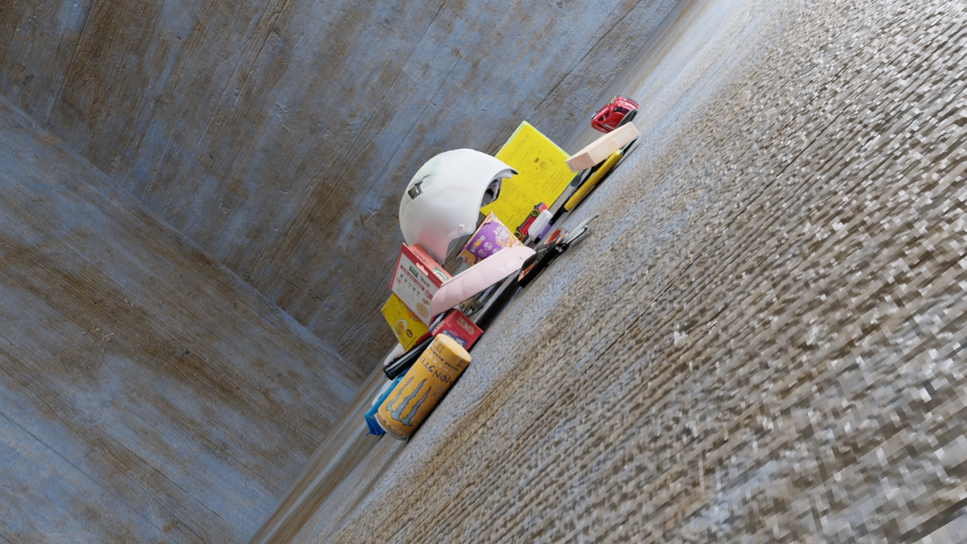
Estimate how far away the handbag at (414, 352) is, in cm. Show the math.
Endpoints: (382, 371), (449, 313)
True size ≈ 18.2 cm
Size in pixels = √((449 - 382)² + (371 - 313)²) = 89 px
Focal length ≈ 690 px
Distance from the camera = focal length · true size / size in pixels = 690 · 18.2 / 89 = 141.1 cm
